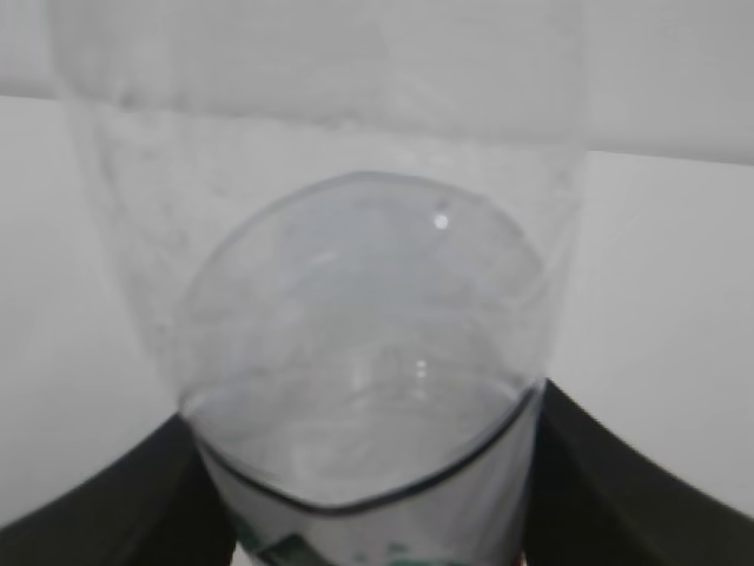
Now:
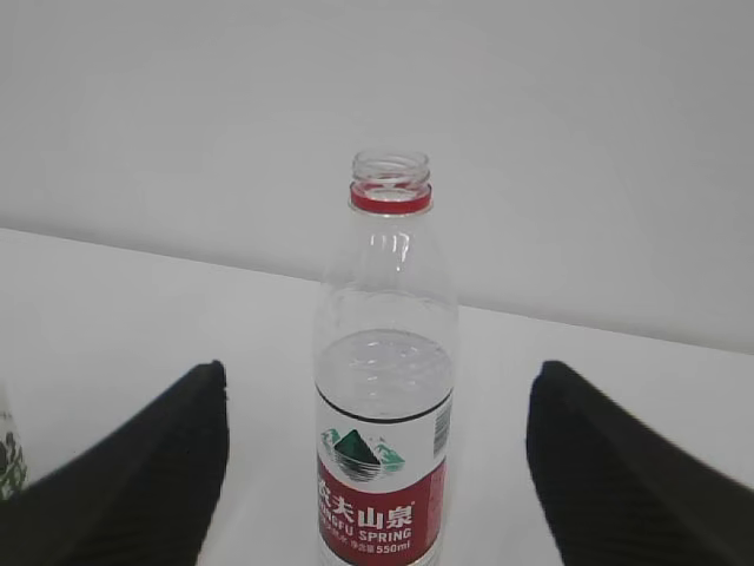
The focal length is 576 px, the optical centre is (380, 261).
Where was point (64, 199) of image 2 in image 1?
out of view
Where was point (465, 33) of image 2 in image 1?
out of view
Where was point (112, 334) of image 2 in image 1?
[32, 207]
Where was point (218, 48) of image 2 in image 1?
out of view
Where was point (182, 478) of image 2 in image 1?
on the gripper
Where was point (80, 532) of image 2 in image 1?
on the gripper
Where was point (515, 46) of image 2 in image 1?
out of view
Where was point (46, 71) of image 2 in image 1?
out of view
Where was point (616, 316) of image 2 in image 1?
[674, 147]
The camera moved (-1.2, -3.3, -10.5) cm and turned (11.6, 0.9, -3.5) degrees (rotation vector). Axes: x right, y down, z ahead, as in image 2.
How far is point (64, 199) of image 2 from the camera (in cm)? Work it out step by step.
In image 1: out of view, so can't triangulate
Depth by eye ≈ 62.9 cm
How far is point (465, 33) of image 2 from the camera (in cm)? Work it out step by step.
In image 1: out of view, so can't triangulate
Depth by eye ≈ 44.2 cm
